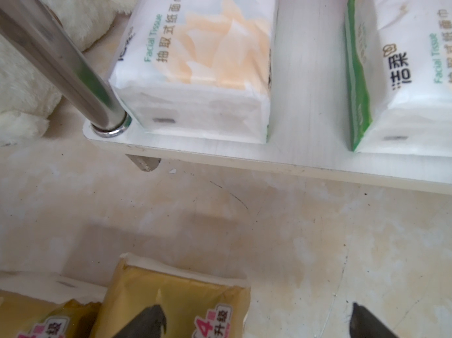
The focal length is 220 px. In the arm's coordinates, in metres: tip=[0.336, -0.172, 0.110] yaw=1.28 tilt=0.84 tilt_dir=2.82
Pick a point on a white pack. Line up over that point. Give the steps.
White pack: pixel (189, 76)
Spot straight below the gripper: (249, 301)
Gap right in the image ≈ -0.033 m
Gap up in the image ≈ 0.108 m
Image right, in the arm's axes = (cos(yaw), sin(yaw)) = (cos(1.28), sin(1.28)) = (0.287, 0.958)
Image up, in the arm's axes = (-sin(yaw), cos(yaw)) = (-0.958, 0.287)
Move = gap right * image right + gap up * image up = -0.033 * (0.287, 0.958) + 0.108 * (-0.958, 0.287) = (-0.113, -0.001) m
Goal = tip + move = (0.336, -0.172) + (-0.113, -0.001) = (0.223, -0.173) m
Length of the move = sqrt((-0.113)^2 + (-0.001)^2) = 0.113 m
Lined up before moving (within 0.02 m)? 0.113 >= 0.02, so no
